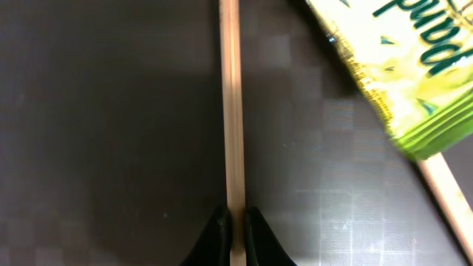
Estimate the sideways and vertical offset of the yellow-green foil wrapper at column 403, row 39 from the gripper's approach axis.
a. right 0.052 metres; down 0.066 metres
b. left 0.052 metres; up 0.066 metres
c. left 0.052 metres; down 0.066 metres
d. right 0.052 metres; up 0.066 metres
d.
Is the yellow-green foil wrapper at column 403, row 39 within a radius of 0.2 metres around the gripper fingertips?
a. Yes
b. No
a.
